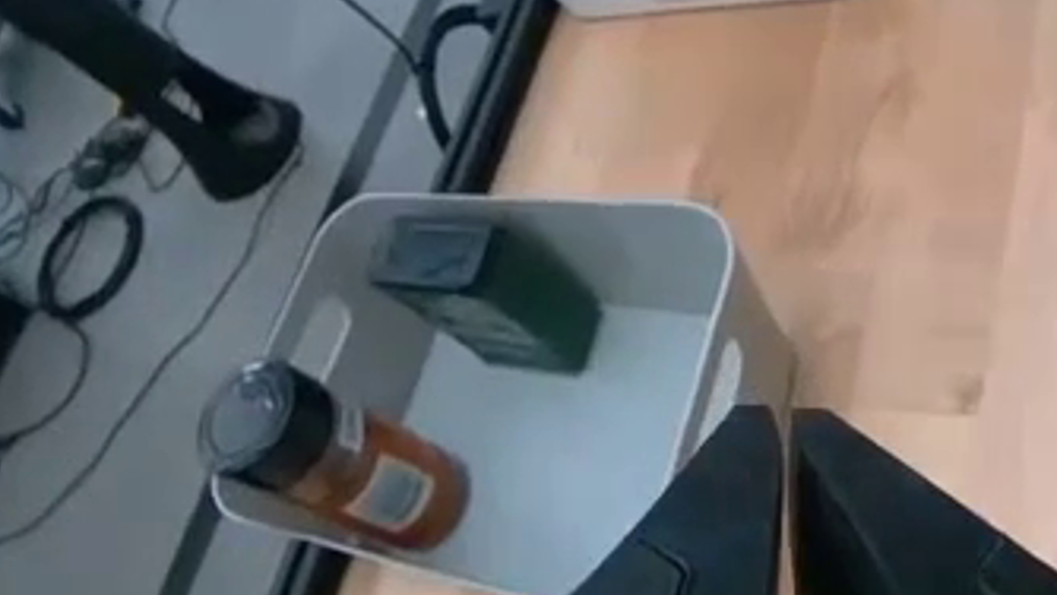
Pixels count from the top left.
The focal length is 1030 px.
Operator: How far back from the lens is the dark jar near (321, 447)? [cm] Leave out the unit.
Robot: 35.8
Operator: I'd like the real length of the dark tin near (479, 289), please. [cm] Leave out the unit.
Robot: 9.0
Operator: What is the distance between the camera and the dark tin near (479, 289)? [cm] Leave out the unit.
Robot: 37.2
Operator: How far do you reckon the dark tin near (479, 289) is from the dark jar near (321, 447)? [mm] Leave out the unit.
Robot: 78
